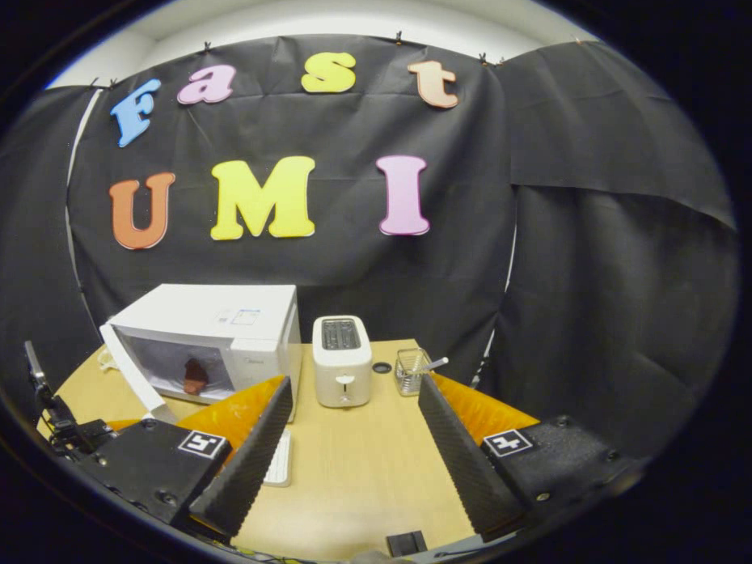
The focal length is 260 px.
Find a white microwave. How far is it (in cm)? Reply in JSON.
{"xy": [215, 330], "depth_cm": 44.5}
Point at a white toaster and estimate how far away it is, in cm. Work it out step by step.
Position in the image: (340, 344)
Edges: (314, 363), (371, 359)
Apparent size = sqrt((371 - 314)**2 + (363 - 359)**2) = 57 px
Real size ~ 12.2 cm
Depth = focal length * real size / apparent size = 260 * 12.2 / 57 = 55.6 cm
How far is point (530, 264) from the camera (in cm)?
77.0
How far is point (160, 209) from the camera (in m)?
0.74
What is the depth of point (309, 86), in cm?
68.3
